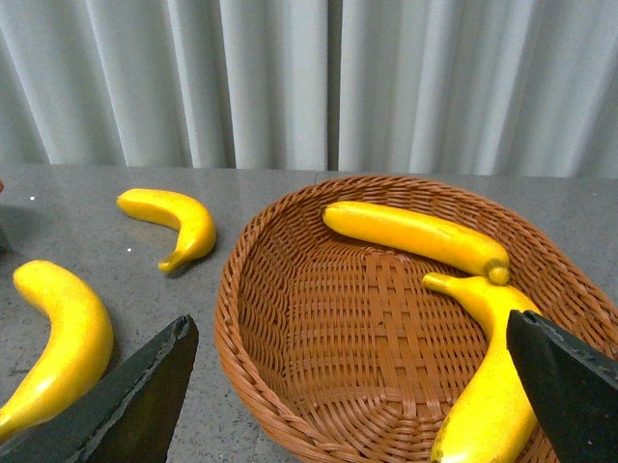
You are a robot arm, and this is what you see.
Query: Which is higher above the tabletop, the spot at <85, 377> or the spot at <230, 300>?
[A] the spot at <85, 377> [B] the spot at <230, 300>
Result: [B] the spot at <230, 300>
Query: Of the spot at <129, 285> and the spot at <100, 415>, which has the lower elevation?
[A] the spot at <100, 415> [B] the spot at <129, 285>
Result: [B] the spot at <129, 285>
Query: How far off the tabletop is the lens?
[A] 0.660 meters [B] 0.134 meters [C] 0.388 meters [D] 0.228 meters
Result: [D] 0.228 meters
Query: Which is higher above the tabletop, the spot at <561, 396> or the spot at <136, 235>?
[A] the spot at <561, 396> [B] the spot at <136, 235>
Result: [A] the spot at <561, 396>
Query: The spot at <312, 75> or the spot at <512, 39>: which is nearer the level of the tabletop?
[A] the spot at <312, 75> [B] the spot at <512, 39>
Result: [A] the spot at <312, 75>
